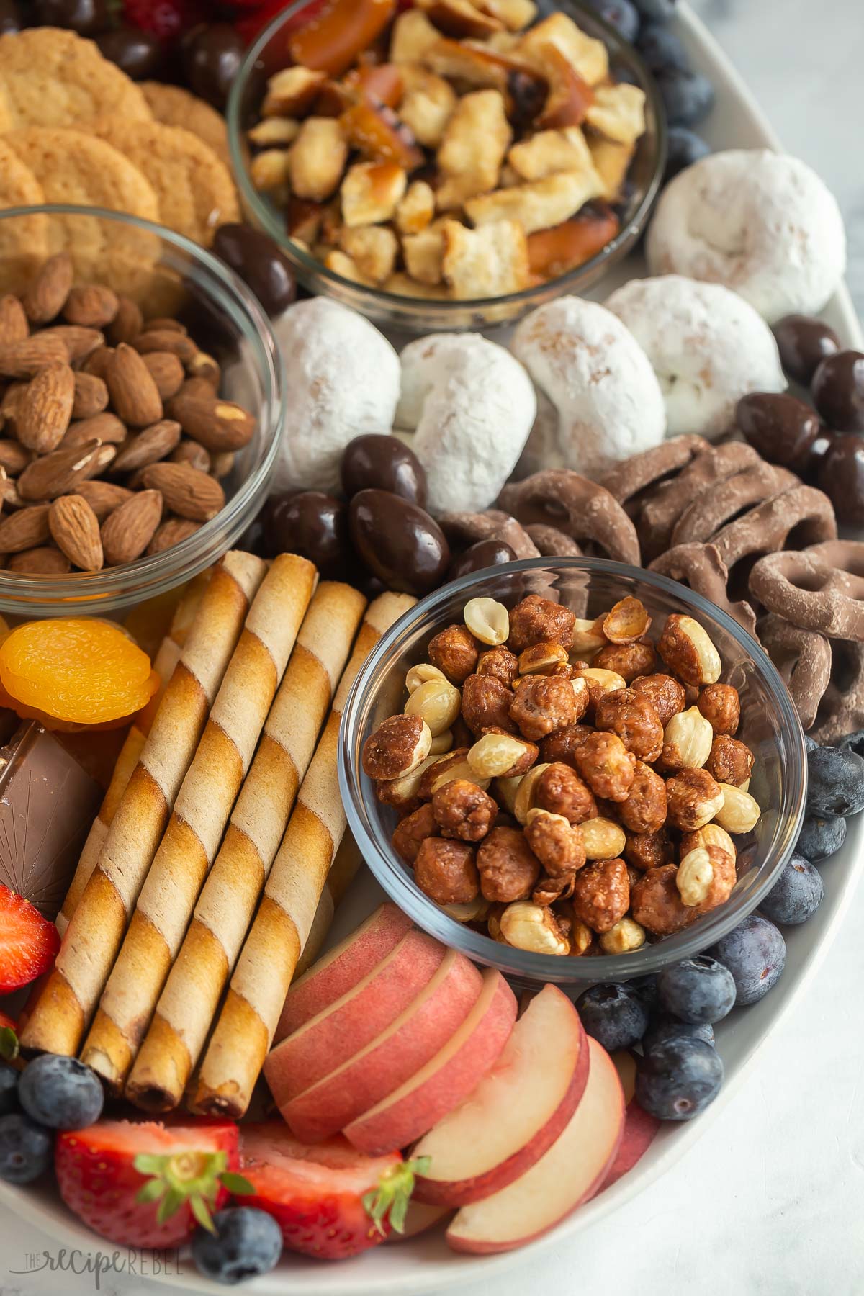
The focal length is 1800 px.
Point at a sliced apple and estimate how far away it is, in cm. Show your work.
Pixel: (551, 1172)
Opposite edges: (478, 1252), (621, 1089)
Size in pixels = sqrt((621 - 478)**2 + (1252 - 1089)**2) = 217 px
True size ~ 4.4 cm
Distance = focal length * true size / size in pixels = 1800 * 4.4 / 217 = 36.5 cm
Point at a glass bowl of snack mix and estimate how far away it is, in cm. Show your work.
Pixel: (573, 767)
Opposite edges: (343, 729), (802, 810)
Size in pixels = sqrt((802 - 343)**2 + (810 - 729)**2) = 466 px
True size ~ 10.2 cm
Distance = focal length * true size / size in pixels = 1800 * 10.2 / 466 = 39.4 cm
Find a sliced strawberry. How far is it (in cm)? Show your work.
Pixel: (324, 1190)
Opposite edges: (240, 1156), (403, 1220)
Size in pixels = sqrt((403 - 240)**2 + (1220 - 1156)**2) = 175 px
True size ~ 3.5 cm
Distance = focal length * true size / size in pixels = 1800 * 3.5 / 175 = 36.0 cm
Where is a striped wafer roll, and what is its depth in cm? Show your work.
Pixel: (197, 818)
Opposite edges: (100, 1075), (298, 557)
Size in pixels = sqrt((298 - 100)**2 + (1075 - 557)**2) = 555 px
True size ~ 12.3 cm
Distance = focal length * true size / size in pixels = 1800 * 12.3 / 555 = 39.9 cm
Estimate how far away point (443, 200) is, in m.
0.491
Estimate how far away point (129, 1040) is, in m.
0.376
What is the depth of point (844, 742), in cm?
42.4
